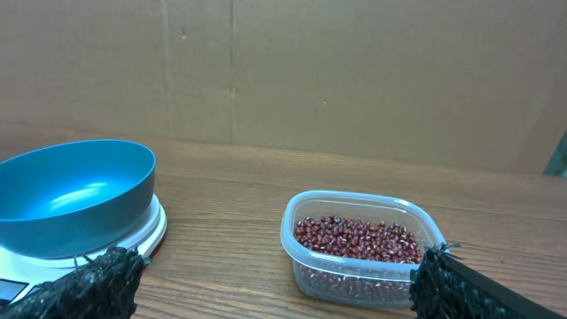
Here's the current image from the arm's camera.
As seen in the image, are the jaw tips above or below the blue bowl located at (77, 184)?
below

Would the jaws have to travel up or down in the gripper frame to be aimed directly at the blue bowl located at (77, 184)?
down

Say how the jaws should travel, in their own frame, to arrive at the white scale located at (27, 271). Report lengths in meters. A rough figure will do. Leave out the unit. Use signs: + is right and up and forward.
-0.25, -0.15, 0.14

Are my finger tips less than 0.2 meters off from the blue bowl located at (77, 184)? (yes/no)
no

